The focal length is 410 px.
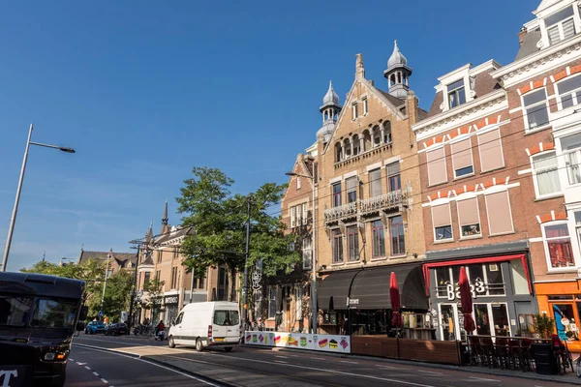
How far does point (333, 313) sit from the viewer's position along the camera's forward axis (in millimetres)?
29875

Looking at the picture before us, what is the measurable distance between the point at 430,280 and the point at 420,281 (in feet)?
1.83

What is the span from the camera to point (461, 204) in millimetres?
23953

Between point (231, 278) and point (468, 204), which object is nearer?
point (468, 204)

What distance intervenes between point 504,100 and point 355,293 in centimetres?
1446

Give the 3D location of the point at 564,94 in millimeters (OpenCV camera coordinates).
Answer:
(13463, -4885, 20078)

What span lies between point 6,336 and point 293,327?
87.6 feet

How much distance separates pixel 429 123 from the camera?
2631 centimetres

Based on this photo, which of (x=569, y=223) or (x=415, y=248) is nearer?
(x=569, y=223)

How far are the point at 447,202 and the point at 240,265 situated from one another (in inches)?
649

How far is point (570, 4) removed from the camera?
810 inches

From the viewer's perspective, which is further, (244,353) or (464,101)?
(464,101)

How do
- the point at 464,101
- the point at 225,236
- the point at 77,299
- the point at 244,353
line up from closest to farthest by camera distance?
the point at 77,299, the point at 244,353, the point at 464,101, the point at 225,236

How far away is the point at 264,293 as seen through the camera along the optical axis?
37.7 m

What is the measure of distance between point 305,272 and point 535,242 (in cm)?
1765

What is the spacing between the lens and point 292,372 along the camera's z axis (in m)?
13.9

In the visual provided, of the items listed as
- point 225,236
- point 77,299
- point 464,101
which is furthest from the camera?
point 225,236

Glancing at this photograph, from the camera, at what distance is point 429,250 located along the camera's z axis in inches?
974

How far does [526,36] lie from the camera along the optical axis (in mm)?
23266

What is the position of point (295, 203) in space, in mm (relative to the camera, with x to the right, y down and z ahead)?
(477, 911, 36562)

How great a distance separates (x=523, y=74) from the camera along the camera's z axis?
71.0ft

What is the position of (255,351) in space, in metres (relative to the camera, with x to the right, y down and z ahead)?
(-1.97, 8.82, 22.72)

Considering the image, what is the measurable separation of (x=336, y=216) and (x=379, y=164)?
5023 millimetres
